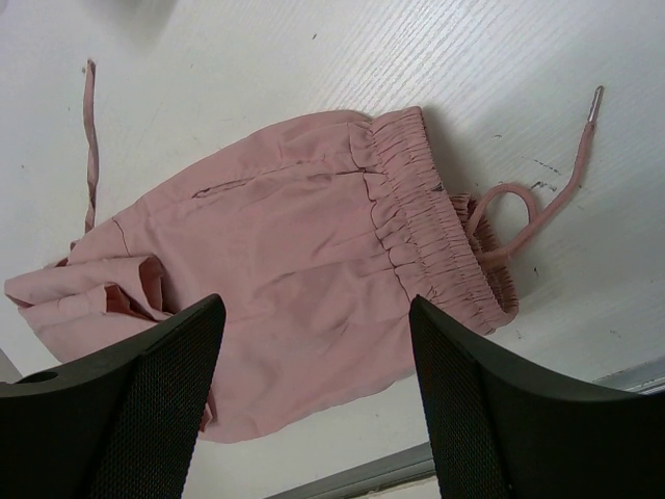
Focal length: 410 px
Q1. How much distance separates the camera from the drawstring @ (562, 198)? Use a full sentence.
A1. The photo places the drawstring @ (562, 198) at a depth of 236 millimetres.

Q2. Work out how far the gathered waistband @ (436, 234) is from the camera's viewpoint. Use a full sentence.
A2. By my estimate, the gathered waistband @ (436, 234) is 242 millimetres from the camera.

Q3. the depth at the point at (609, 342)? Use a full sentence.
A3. The camera sees the point at (609, 342) at a depth of 255 millimetres.

